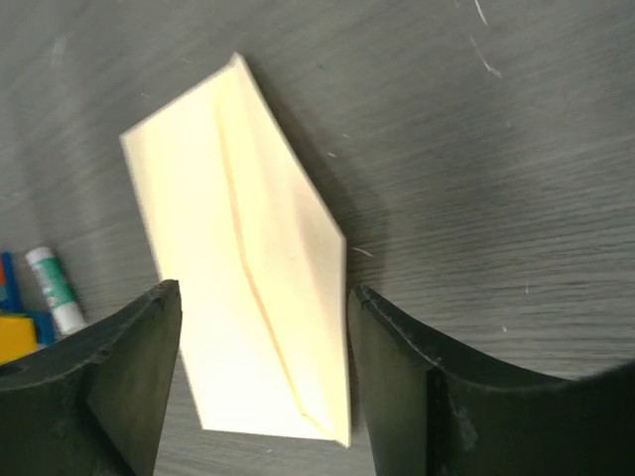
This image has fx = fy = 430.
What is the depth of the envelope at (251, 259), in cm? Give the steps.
True span ≈ 22.0 cm
Edges: (201, 82), (302, 437)
Span in pixels = √((302 - 201)² + (437 - 82)²) = 369 px
Distance from the camera = focal length × true span / span in pixels = 430 × 22.0 / 369 = 25.6 cm
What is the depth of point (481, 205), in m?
0.177
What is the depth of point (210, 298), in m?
0.282
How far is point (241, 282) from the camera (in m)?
0.263
